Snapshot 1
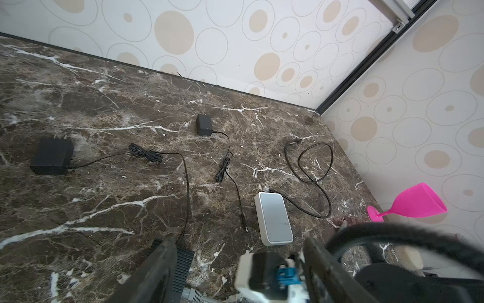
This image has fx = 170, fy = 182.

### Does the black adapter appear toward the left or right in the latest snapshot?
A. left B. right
A. left

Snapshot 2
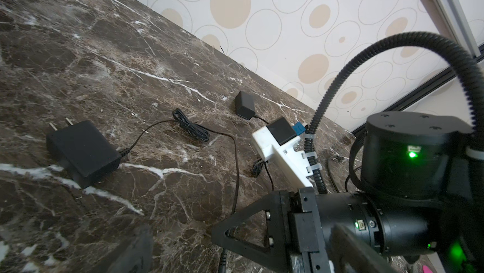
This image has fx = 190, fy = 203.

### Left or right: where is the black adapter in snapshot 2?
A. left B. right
A. left

